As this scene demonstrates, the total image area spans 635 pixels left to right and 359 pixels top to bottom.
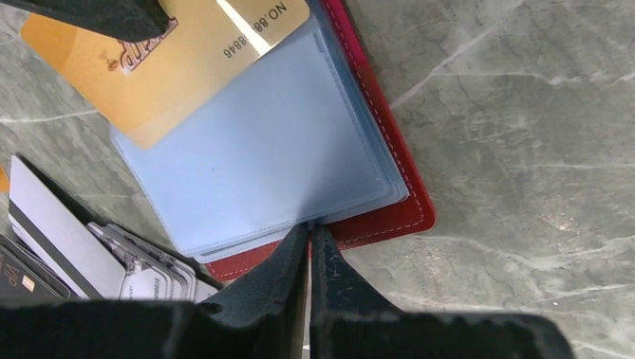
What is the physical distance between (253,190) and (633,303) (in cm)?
12.6

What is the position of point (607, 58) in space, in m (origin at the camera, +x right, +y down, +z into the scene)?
(0.072, -0.030, 0.100)

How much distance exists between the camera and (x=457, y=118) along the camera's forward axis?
0.120m

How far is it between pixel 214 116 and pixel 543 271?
118 mm

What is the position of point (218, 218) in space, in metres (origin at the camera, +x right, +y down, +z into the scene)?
(-0.036, 0.014, 0.152)

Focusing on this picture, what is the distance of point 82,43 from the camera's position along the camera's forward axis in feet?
0.438

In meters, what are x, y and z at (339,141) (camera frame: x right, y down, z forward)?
(0.007, -0.011, 0.124)

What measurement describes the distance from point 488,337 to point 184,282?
180 millimetres

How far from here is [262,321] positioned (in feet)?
0.207

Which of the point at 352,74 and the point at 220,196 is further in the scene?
the point at 220,196

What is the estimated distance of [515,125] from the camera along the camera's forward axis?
0.376ft

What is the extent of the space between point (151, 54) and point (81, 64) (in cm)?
2.9

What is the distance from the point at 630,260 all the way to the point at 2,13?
24.9cm

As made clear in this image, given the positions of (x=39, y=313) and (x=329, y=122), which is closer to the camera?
(x=39, y=313)

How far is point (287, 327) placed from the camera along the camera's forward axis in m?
0.079

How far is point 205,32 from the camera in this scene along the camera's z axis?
0.397ft

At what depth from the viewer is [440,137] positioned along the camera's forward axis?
0.124 m

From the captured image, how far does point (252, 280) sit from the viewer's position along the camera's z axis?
0.091m

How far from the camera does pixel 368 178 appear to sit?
126mm

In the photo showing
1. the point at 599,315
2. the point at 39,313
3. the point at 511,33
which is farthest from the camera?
the point at 599,315

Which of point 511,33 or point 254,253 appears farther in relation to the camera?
point 254,253

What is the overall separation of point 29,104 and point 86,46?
82 mm

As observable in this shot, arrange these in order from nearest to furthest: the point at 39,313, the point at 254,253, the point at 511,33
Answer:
the point at 39,313 → the point at 511,33 → the point at 254,253
